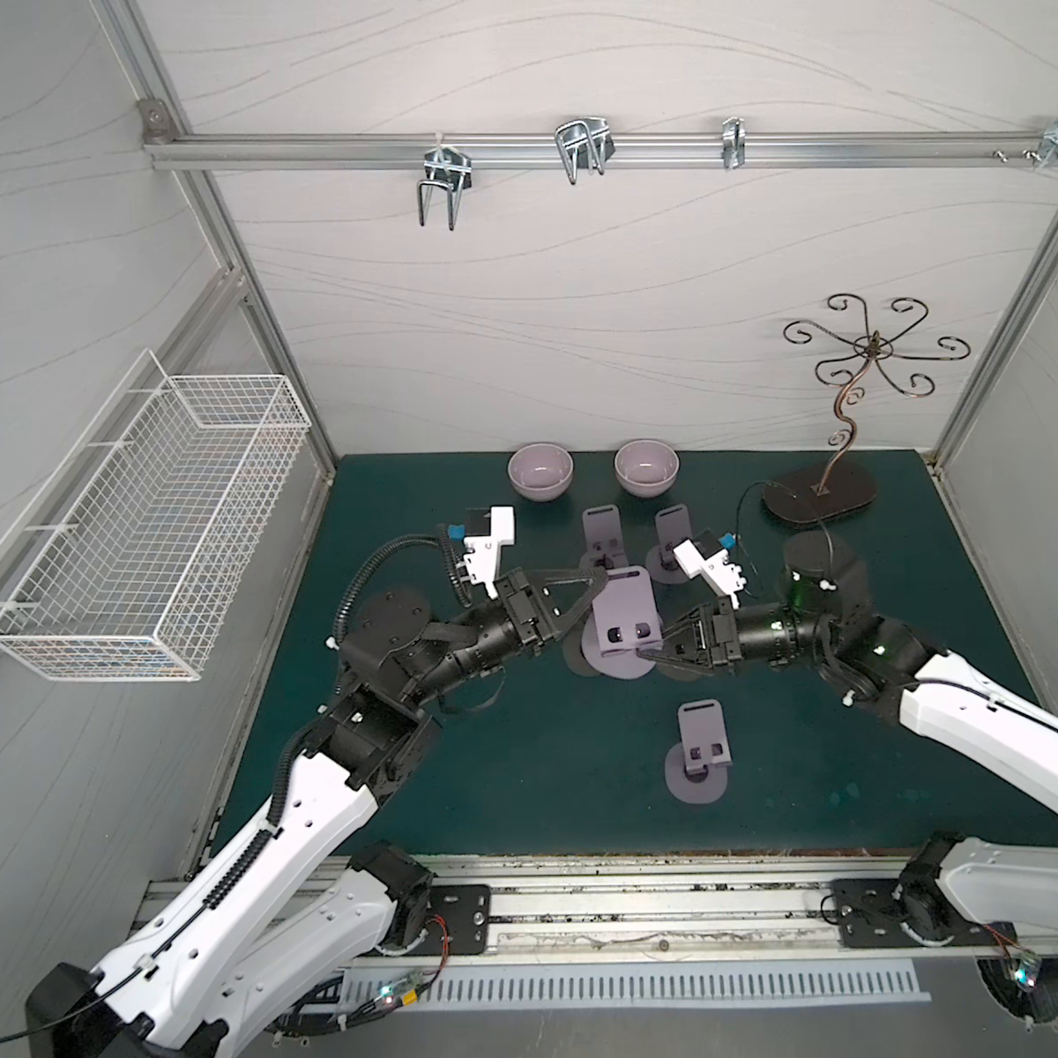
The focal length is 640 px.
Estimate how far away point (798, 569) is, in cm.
58.0
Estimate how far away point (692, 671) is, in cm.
65.0
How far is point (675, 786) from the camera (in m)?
0.850
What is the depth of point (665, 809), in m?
0.832
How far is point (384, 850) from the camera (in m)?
0.682
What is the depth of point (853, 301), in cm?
101.8
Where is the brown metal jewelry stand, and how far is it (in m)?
(807, 495), 1.165 m
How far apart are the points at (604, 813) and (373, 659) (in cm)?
48.7
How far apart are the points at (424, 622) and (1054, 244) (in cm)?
101.2
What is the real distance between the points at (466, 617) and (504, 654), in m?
0.048
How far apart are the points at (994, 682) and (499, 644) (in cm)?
41.4
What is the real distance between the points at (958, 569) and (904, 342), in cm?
41.5
